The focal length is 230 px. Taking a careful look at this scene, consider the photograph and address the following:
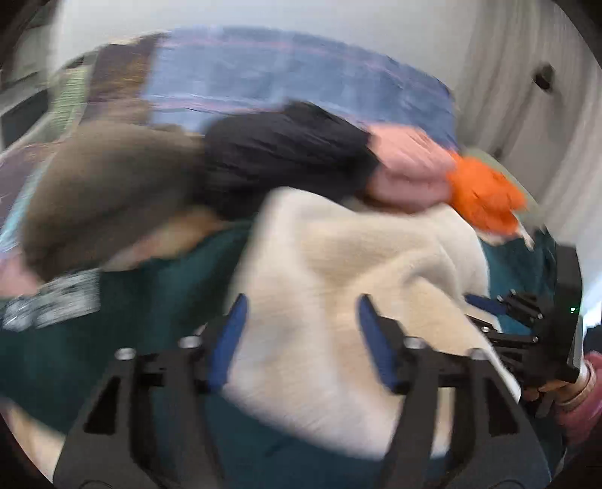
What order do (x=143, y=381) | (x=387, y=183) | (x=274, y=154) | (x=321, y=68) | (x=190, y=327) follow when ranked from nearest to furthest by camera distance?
(x=143, y=381), (x=190, y=327), (x=274, y=154), (x=387, y=183), (x=321, y=68)

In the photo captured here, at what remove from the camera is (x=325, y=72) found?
30.87 inches

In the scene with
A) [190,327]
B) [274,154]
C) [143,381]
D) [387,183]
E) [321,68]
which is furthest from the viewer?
[321,68]

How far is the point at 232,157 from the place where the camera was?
21.6 cm

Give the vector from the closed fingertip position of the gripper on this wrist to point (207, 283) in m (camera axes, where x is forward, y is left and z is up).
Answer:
(0.060, 0.081, -0.003)

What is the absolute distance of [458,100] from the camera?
1.101m

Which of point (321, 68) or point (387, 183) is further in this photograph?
point (321, 68)

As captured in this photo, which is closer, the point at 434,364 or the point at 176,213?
the point at 434,364

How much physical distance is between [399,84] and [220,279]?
119.4cm

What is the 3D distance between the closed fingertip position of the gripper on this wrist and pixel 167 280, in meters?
0.135

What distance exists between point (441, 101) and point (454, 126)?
169 mm

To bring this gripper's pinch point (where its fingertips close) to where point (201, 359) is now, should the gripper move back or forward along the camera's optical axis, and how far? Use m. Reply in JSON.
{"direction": "back", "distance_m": 0.062}

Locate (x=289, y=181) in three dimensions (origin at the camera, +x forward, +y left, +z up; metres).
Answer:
(0.245, 0.011, 0.064)

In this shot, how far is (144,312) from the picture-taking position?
0.534 feet

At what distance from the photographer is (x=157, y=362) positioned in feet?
0.206

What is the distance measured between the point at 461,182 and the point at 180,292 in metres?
0.495

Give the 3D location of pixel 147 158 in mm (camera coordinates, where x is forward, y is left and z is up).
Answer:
(162, 135, 73)

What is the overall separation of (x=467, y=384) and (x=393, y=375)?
1.15 inches

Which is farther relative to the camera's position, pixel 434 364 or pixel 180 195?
pixel 180 195

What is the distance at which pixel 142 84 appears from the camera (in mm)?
589

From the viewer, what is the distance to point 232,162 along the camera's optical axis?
0.711 feet

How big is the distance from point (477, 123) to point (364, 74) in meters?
0.896

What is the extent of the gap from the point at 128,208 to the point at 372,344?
0.241m

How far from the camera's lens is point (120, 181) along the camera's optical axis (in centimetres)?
15.6

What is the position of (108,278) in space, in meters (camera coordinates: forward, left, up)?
(0.171, 0.193, -0.038)

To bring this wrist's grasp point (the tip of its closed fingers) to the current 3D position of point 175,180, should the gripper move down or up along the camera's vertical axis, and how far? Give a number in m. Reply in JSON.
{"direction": "up", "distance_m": 0.097}

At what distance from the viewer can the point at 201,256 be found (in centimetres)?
20.7
